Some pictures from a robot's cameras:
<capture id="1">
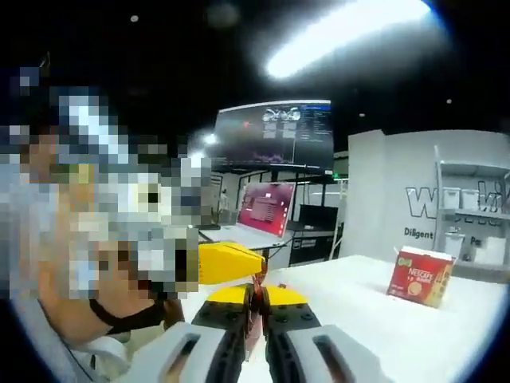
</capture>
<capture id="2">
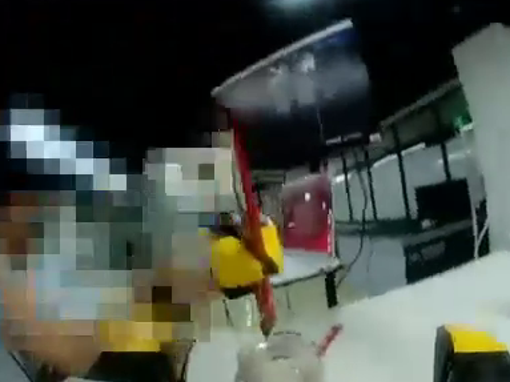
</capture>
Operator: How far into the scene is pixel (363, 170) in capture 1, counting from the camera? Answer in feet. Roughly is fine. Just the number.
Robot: 8
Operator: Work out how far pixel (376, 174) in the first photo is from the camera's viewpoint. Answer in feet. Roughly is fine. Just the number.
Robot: 7
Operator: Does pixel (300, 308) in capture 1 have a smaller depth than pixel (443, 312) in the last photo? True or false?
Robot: true
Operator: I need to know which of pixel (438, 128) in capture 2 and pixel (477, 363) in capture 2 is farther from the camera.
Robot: pixel (438, 128) in capture 2
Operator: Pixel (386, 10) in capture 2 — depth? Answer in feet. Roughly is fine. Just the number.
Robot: 6
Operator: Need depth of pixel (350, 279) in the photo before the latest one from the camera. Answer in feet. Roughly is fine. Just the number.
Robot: 2
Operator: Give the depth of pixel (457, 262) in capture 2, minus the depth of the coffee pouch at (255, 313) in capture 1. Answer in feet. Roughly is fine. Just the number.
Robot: 6
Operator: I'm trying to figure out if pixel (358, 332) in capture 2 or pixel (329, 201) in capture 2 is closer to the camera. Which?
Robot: pixel (358, 332) in capture 2
